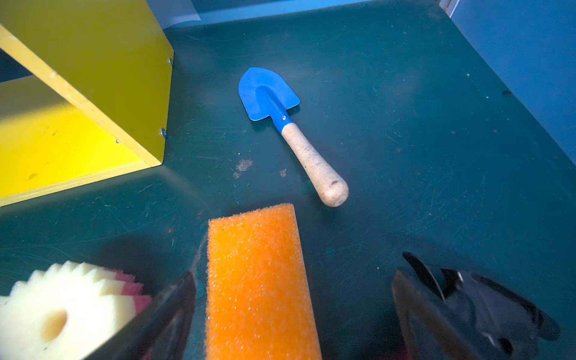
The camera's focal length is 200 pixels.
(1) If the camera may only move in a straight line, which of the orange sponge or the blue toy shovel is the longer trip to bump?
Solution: the blue toy shovel
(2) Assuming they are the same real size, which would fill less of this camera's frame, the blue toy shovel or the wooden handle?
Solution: the blue toy shovel
